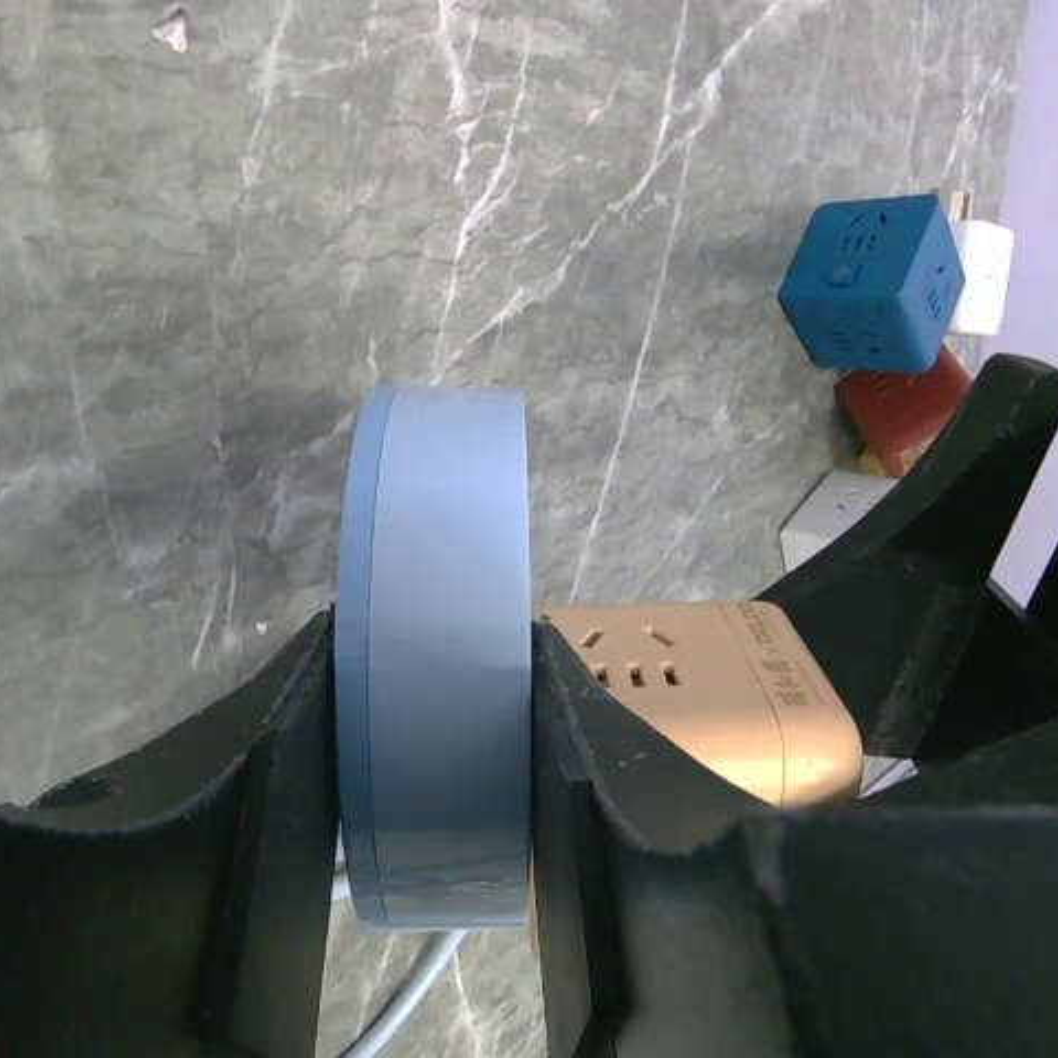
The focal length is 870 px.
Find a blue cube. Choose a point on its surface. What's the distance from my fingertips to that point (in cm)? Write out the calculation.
Where the fingertips would meet: pixel (443, 637), depth ≈ 14.9 cm
Blue cube: pixel (873, 281), depth ≈ 38.8 cm
Ahead = object depth − fingertip depth = 38.8 − 14.9 = 23.9 cm
Right of the fingertips ≈ 18.6 cm
Down from the fingertips ≈ -13.3 cm
Straight-line distance = √(ahead² + right² + down²) = √(23.9² + 18.6² + (-13.3)²) = 33.1 cm
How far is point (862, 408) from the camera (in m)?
0.46
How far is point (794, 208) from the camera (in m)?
0.41
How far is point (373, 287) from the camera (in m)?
0.26
